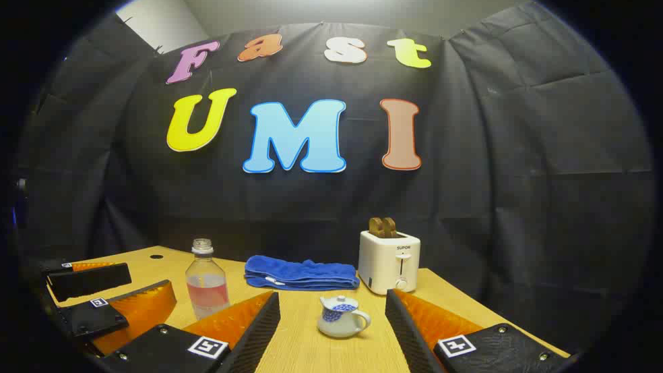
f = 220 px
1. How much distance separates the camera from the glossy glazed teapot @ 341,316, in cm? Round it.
29 cm
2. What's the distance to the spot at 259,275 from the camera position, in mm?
536 mm
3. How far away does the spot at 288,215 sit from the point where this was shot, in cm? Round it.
70 cm
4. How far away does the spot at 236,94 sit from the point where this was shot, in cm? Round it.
76 cm
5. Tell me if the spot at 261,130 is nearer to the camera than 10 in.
no
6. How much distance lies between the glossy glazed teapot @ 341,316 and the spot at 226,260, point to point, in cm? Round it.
57 cm
